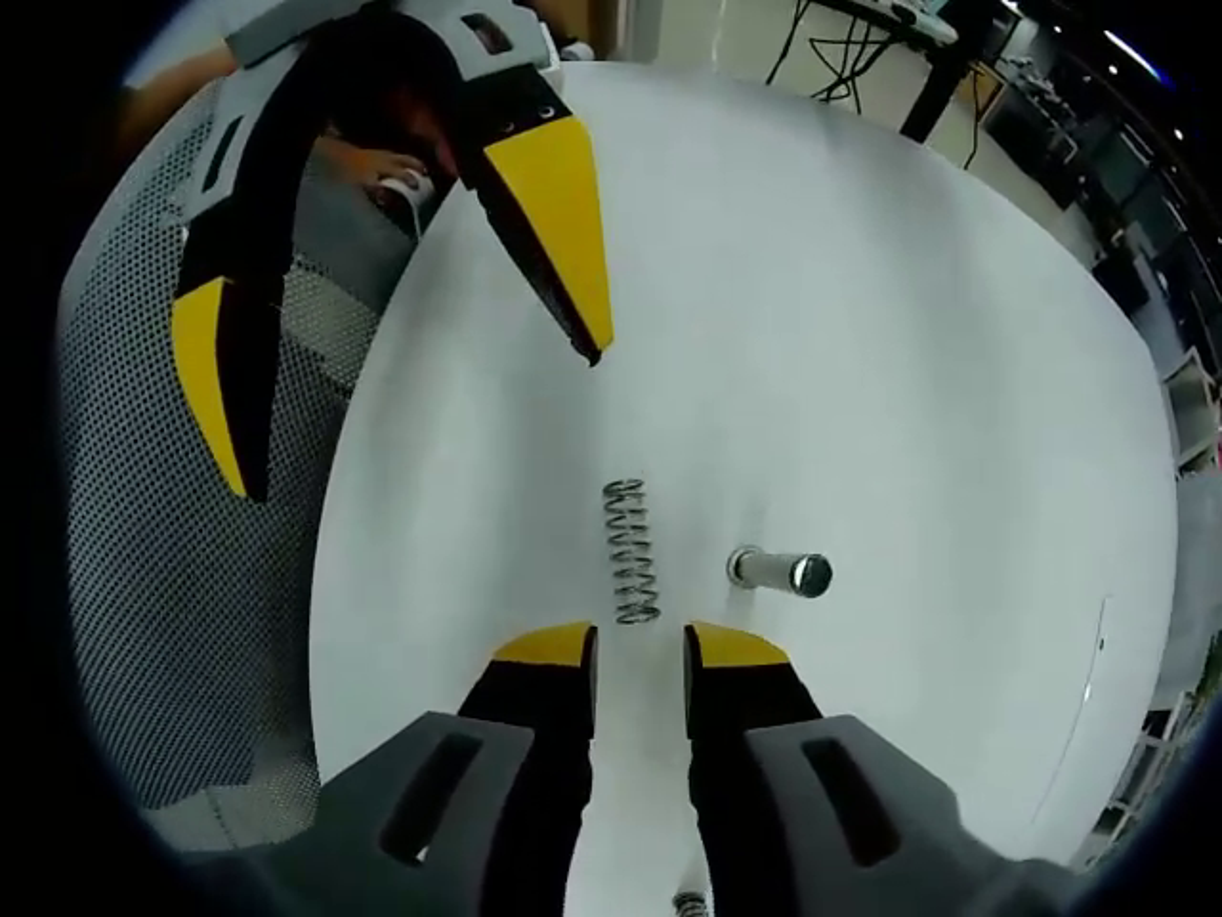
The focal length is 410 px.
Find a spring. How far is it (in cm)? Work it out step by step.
Location: (631, 543)
Endpoints: (622, 480), (639, 622)
Size in pixels = sqrt((639 - 622)^2 + (622 - 480)^2) = 143 px
Actual size ≈ 5.5 cm
Distance = focal length * actual size / size in pixels = 410 * 5.5 / 143 = 15.8 cm
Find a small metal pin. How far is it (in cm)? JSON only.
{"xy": [799, 574], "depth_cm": 9.0}
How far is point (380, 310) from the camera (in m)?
0.187
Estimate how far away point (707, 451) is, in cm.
15.9
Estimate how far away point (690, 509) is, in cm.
15.3
